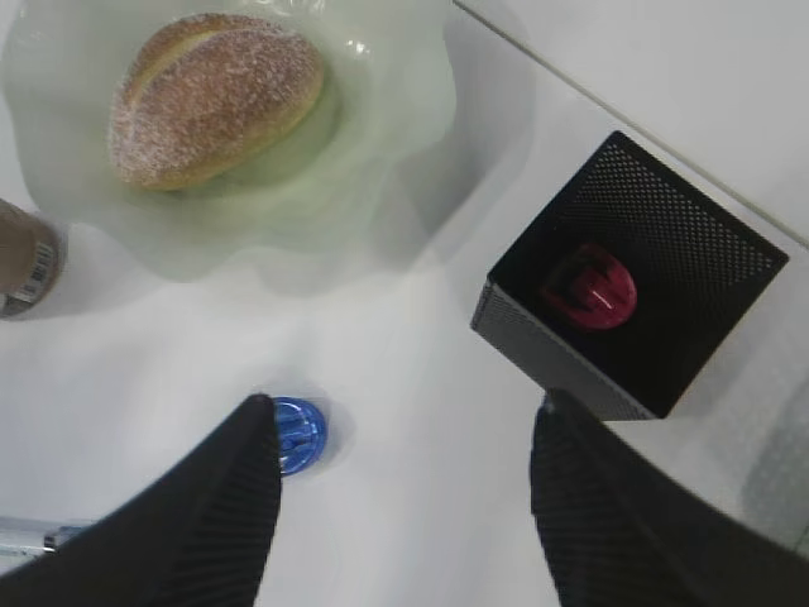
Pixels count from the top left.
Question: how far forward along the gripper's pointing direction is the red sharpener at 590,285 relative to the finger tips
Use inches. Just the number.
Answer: 6.4

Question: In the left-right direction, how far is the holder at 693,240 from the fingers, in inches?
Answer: right 4.4

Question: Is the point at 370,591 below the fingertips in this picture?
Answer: Yep

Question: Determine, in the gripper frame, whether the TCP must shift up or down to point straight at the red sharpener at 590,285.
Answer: down

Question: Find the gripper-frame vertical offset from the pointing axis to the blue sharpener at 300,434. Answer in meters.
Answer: down 0.113

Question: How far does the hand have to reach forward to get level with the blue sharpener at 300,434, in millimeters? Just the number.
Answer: 136

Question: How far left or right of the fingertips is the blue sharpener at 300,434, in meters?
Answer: left 0.045

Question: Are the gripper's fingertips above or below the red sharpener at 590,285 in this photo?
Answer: Below

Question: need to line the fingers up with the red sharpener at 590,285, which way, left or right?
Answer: right

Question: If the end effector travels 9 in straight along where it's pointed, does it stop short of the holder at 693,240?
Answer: Nope

